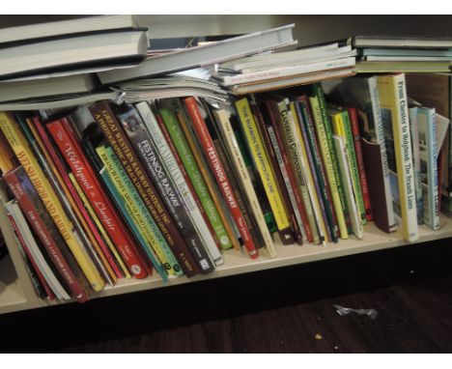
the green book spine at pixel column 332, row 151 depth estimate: 62.5 centimeters.
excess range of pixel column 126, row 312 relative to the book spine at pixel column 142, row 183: 24.8 centimeters.
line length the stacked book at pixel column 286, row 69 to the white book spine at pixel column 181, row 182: 21.6 centimeters.
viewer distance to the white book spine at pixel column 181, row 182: 57.4 centimeters.
